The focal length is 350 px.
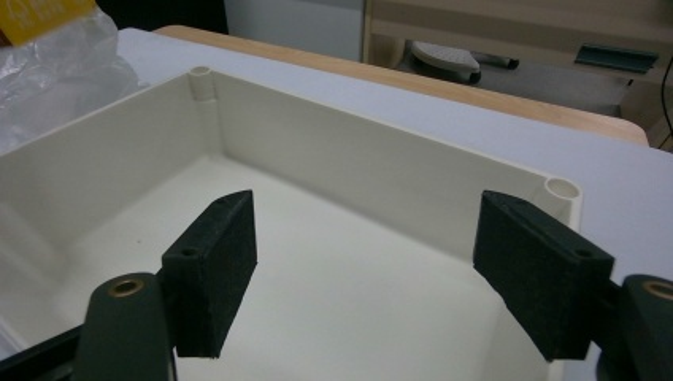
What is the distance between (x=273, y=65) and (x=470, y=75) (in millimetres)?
1630

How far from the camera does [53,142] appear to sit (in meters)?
0.218

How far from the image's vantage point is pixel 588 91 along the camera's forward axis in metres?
1.755

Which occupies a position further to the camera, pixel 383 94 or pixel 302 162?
pixel 383 94

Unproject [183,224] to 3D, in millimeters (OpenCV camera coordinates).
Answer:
(-118, 27, 266)

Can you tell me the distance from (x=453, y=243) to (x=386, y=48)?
1652 millimetres

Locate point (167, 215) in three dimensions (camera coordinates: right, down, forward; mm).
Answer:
(-134, 20, 273)

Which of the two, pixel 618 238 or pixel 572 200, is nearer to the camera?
pixel 572 200

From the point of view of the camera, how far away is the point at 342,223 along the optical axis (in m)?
0.269

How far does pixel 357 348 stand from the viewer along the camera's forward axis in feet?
0.645

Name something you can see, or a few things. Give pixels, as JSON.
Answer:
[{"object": "bag", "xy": [54, 64]}]

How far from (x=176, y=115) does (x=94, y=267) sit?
0.131 meters

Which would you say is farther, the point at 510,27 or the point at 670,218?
the point at 510,27

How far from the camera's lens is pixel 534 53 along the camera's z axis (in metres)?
1.255

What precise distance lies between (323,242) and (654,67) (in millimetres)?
1413

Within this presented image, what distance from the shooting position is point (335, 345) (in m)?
0.198

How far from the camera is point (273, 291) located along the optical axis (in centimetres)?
22.5

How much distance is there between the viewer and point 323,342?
200 mm
